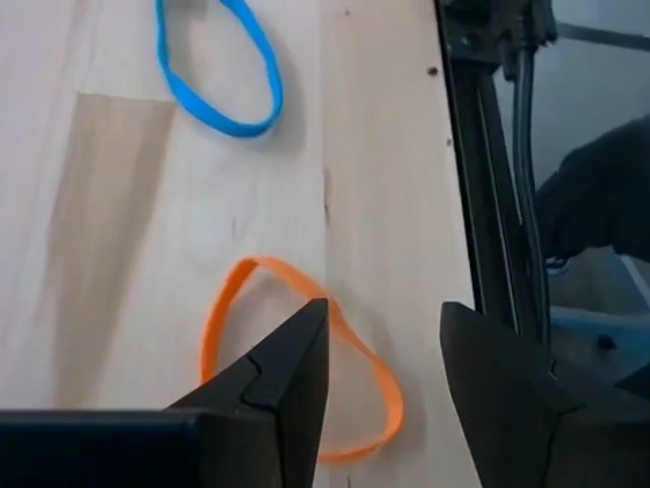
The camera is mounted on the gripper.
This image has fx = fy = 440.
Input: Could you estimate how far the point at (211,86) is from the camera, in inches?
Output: 6.2 in
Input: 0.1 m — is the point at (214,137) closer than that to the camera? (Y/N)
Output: N
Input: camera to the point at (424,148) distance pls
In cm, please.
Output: 16.5 cm
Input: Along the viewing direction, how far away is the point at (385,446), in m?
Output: 0.129 m
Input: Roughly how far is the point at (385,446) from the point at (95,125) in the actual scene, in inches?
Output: 5.4 in
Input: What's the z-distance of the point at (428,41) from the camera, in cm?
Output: 18.3 cm
